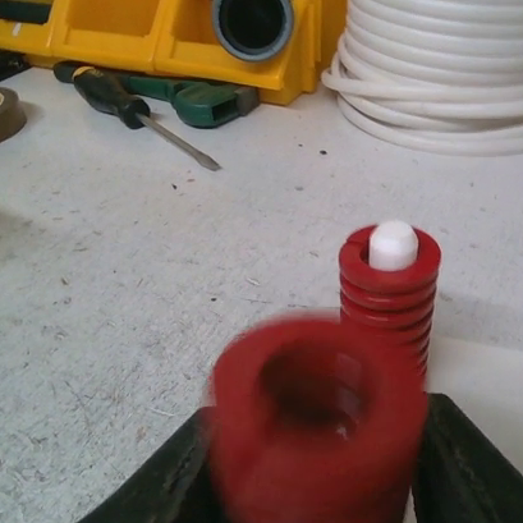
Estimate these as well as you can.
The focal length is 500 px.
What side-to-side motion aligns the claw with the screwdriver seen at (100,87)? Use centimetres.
17 left
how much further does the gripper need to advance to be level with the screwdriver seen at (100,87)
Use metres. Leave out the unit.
0.33
